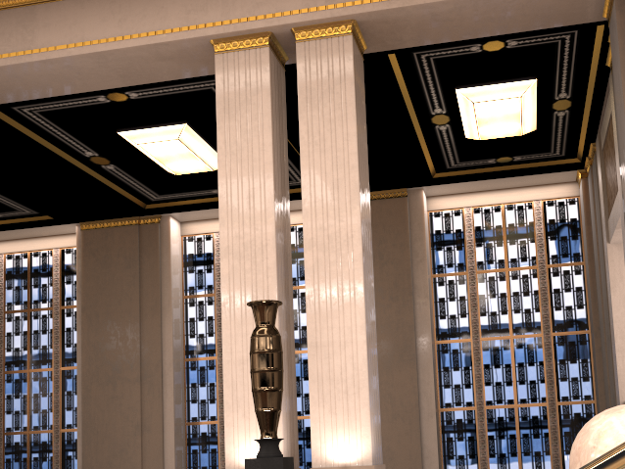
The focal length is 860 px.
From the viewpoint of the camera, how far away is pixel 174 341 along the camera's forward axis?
1774 centimetres

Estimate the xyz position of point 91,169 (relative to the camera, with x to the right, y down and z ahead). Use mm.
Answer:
(-3946, -1123, 15950)

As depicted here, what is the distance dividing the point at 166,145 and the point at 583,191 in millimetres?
7678

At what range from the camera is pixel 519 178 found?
54.7ft

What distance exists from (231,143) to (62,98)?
3.24m

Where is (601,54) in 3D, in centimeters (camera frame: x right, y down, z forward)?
(388, -239, 1182)

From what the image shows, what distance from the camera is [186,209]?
17984 mm

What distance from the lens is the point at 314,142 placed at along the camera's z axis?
1048 centimetres

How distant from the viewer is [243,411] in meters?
9.89

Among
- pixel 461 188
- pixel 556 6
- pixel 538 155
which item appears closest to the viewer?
pixel 556 6

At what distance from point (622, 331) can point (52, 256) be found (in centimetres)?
1222

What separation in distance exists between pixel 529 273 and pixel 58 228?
32.8 ft

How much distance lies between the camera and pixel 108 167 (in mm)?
15877

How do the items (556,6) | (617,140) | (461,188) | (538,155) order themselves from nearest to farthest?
(556,6), (617,140), (538,155), (461,188)

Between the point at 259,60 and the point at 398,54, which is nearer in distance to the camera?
the point at 259,60

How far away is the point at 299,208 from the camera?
1808 centimetres

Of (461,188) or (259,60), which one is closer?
(259,60)

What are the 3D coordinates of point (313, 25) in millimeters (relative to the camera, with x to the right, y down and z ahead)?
(28, -2470, 10783)

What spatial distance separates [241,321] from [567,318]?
27.7 feet

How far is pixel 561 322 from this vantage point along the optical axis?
1635cm

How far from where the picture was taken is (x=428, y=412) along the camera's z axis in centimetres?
1599

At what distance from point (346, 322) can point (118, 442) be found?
9.19m

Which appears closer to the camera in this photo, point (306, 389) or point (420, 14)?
point (420, 14)
